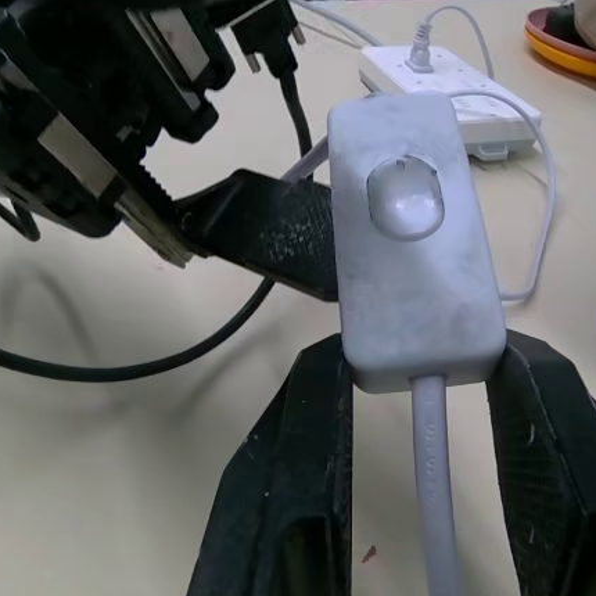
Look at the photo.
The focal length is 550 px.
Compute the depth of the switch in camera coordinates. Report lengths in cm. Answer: 9.2
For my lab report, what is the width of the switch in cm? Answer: 2.6
